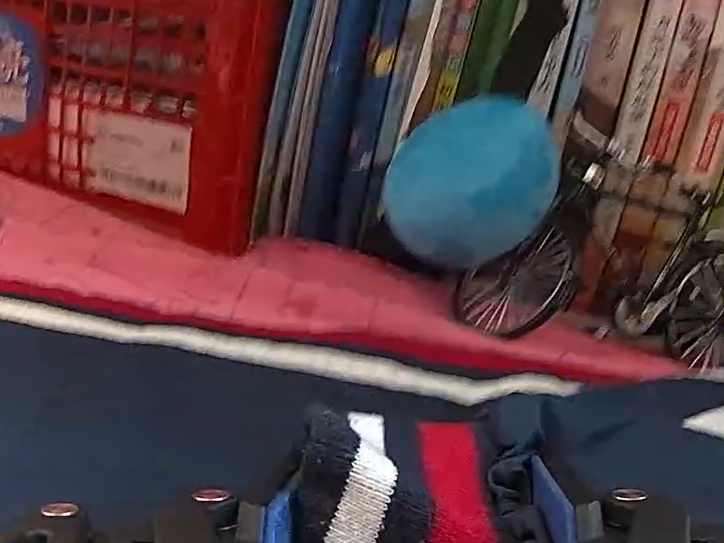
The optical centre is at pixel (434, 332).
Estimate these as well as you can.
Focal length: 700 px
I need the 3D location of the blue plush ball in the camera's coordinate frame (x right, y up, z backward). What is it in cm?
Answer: (1.7, 4.7, -26.1)
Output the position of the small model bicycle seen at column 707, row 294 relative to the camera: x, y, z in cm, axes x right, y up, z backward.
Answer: (12.8, 0.3, -30.3)
